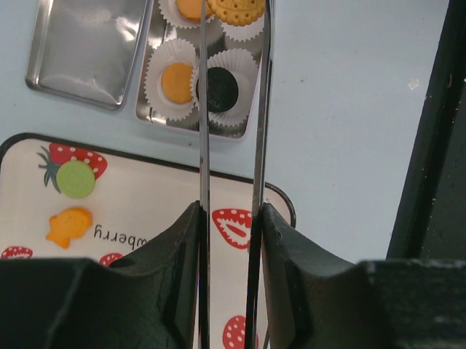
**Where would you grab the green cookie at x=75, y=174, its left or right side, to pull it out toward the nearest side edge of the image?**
left

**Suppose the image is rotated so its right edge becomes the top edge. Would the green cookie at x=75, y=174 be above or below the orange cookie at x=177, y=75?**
below

